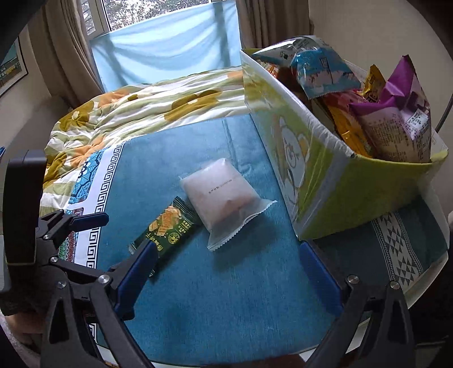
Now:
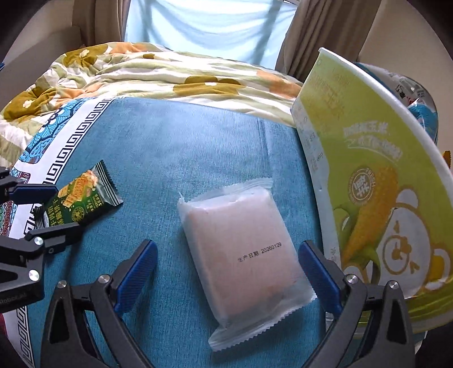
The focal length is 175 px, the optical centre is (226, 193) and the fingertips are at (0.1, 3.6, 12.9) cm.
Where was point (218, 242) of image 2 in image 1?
[199, 189]
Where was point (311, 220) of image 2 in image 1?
[268, 167]
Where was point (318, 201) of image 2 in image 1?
[268, 154]
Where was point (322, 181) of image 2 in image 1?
[265, 140]
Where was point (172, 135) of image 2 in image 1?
[171, 151]
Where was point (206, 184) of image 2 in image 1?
[195, 169]
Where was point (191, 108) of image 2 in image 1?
[178, 130]
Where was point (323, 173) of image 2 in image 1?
[264, 135]
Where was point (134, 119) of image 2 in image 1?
[144, 150]
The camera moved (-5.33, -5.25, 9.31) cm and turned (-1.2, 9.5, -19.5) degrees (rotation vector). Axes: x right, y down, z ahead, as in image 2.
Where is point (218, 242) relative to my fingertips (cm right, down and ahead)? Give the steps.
Same point in image 1: (199, 189)
Lens distortion: small
With the camera's turn undone = (199, 189) rotated by (1.2, -9.5, 19.5) degrees = (172, 171)
Disparity in y = 171 − 242 = -71 px
Pixels from centre = 171 − 193 = -22 px
Depth = (focal length × move down − pixels from centre × move ahead) ÷ disparity = (175 × (-5.25) − (-22) × 9.31) ÷ (-71) = (-918.75 − (-204.82)) ÷ (-71) = -713.93 ÷ (-71) = 10.1 cm
Right of the camera = (x − centre x) × depth ÷ focal length = (218 − 226) × 10.1 ÷ 175 = -0.5 cm
Down from the camera = (y − centre y) × depth ÷ focal length = (242 − 193) × 10.1 ÷ 175 = 2.8 cm
Offset = (right, down, depth) − fingertips = (-0.5, 2.8, 10.1) − (0.1, 3.6, 12.9) = (-0.6, -0.8, -2.8) cm
Is that point where the fingertips would close? maybe
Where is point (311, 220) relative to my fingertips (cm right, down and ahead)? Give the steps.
Same point in image 1: (268, 167)
Lens distortion: too large to triangulate
Estimated depth ≈ 15.4 cm
Right of the camera ≈ 8.3 cm
Down from the camera ≈ 2.6 cm
Offset = (right, down, depth) − fingertips = (8.3, 2.6, 15.4) − (0.1, 3.6, 12.9) = (8.2, -1.0, 2.5) cm
Is that point where the fingertips would close? no
